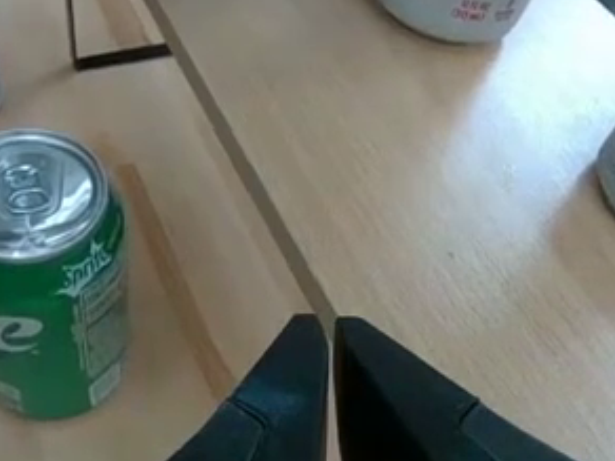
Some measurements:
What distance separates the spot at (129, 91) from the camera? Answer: Looks like 42.5 cm.
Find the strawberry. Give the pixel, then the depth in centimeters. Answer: No strawberry in view, so I can't say.
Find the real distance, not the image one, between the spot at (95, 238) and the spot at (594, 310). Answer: Straight line: 15.5 cm.
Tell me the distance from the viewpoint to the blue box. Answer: I can't spot any blue box.
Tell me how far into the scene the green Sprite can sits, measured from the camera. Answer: Roughly 20.7 cm.
